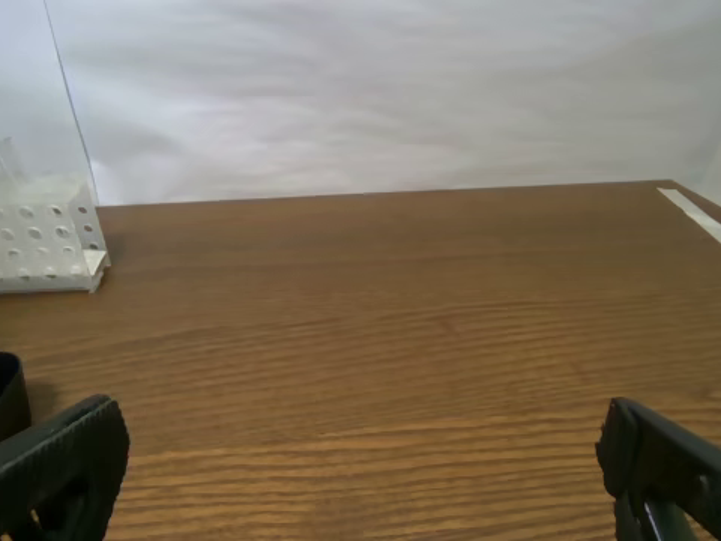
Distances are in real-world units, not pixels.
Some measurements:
The direct distance between point (576, 463) and point (488, 397) works out to 6.9 cm.
Relative to the camera, point (631, 514) sits at a depth of 8.6 cm.
Of point (14, 187) and point (117, 417), the one in front from the camera's view is point (117, 417).
Point (117, 417) lies at a distance from point (203, 148) of about 53.3 cm.
